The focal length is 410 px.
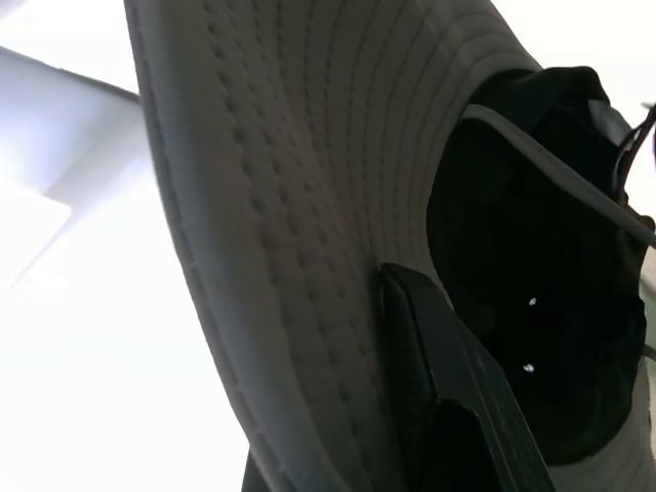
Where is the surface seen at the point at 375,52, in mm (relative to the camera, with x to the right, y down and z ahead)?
(12, -50, 104)

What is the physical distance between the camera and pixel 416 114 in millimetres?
119

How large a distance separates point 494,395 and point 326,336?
0.028 meters

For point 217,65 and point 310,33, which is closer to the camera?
point 217,65

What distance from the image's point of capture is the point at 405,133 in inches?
4.61

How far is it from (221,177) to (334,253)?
0.076ft

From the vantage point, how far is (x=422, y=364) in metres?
0.063

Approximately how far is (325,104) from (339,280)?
43mm

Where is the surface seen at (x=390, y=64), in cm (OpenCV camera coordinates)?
(1.7, -5.0, 10.8)

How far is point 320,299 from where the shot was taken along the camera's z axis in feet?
0.209

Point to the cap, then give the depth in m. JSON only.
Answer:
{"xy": [308, 205], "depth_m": 0.068}

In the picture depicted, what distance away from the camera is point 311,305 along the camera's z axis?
0.203ft

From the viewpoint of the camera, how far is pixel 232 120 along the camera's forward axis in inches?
2.38

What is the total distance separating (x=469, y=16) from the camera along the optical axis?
0.423 ft

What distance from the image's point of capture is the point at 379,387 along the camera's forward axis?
66 mm

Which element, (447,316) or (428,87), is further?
(428,87)

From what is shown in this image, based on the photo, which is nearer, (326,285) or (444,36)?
(326,285)

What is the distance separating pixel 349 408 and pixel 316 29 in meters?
0.077
